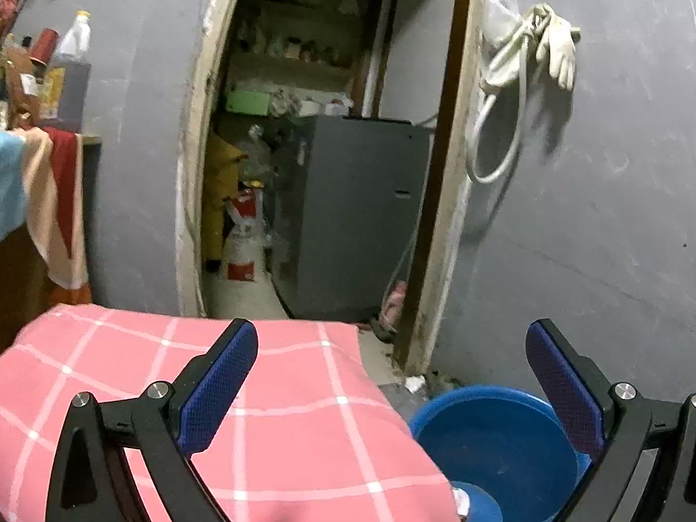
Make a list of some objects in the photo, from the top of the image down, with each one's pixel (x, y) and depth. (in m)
- white rubber glove: [556, 41]; 0.600 m
- white rubber glove: [504, 68]; 0.715 m
- white hose: [489, 100]; 0.728 m
- green box: [246, 102]; 1.556 m
- white plastic bag: [282, 103]; 1.696 m
- white plastic bag: [257, 166]; 1.588 m
- gray refrigerator: [346, 198]; 1.157 m
- white plastic bag: [243, 251]; 1.532 m

